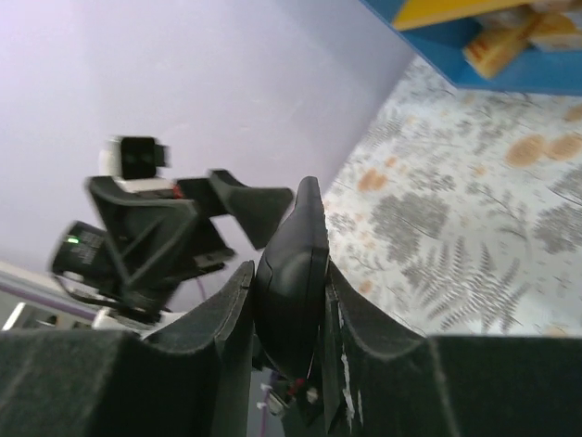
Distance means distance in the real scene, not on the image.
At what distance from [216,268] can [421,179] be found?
32.8 centimetres

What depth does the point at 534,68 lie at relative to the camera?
1.356 feet

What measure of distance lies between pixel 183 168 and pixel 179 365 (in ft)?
2.304

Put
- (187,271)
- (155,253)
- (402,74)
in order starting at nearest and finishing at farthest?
(155,253) < (187,271) < (402,74)

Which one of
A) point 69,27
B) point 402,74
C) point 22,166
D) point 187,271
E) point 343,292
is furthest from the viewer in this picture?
point 402,74

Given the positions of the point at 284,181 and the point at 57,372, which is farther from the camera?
the point at 284,181

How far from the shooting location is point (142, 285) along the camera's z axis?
0.851 feet

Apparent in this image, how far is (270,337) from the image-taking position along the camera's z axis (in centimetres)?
12.2

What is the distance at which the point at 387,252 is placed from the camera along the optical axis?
19.54 inches

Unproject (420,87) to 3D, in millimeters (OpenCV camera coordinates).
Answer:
(225, -228, 634)

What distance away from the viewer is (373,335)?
0.076 metres

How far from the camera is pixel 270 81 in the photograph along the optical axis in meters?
0.692

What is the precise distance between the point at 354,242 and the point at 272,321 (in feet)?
1.553

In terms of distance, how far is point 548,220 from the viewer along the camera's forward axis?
1.070ft

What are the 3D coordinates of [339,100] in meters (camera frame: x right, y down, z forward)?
(0.097, -0.236, 0.731)

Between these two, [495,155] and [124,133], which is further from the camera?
[124,133]

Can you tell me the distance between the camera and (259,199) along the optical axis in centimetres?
32.5

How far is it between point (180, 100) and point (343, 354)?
2.230ft

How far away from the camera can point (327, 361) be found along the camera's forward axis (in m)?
0.097

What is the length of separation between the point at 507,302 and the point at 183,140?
0.587 metres

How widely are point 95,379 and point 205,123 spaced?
702 mm

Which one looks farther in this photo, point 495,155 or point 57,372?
point 495,155

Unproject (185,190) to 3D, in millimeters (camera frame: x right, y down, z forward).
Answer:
(-101, -27, 350)
